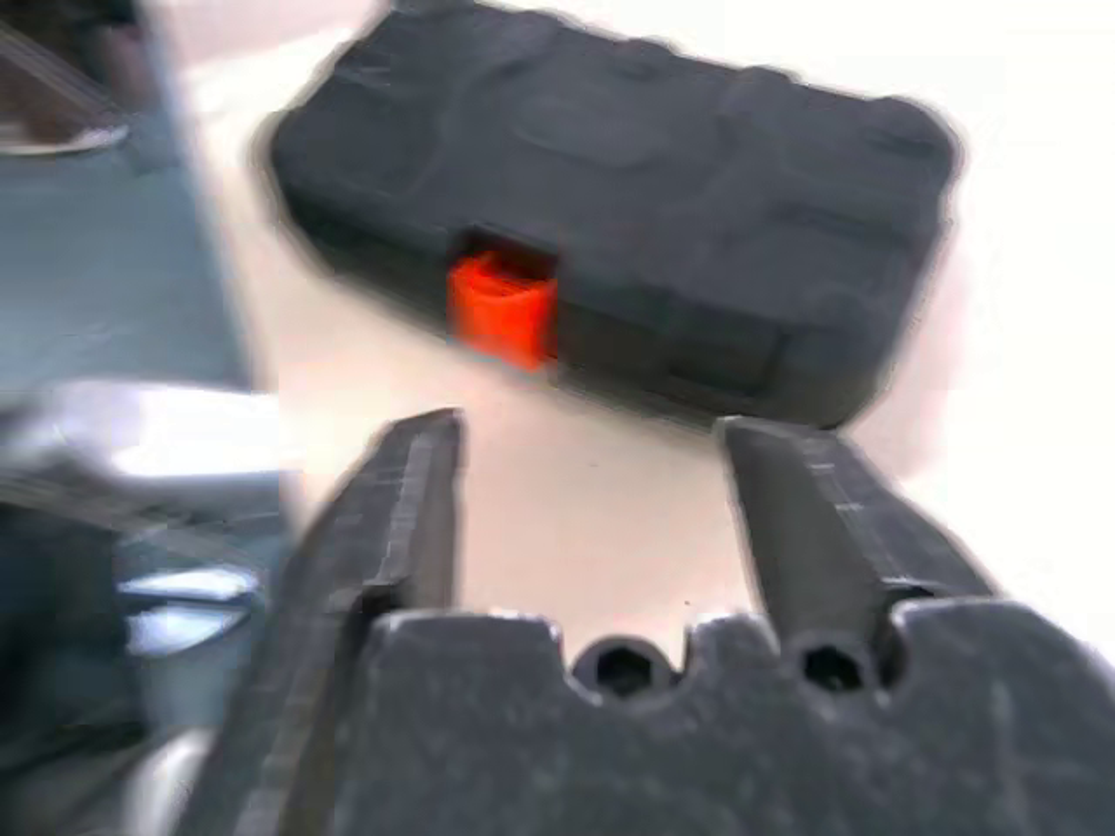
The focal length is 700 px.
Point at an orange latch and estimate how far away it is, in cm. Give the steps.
Location: (500, 305)
Edge pixels: (450, 286), (547, 325)
Span in pixels = √((547 - 450)² + (325 - 286)²) = 105 px
Actual span ≈ 3.3 cm
Distance = focal length · actual span / span in pixels = 700 · 3.3 / 105 = 22.0 cm
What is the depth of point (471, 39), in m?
0.26
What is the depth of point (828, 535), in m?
0.08
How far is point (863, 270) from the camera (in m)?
0.20
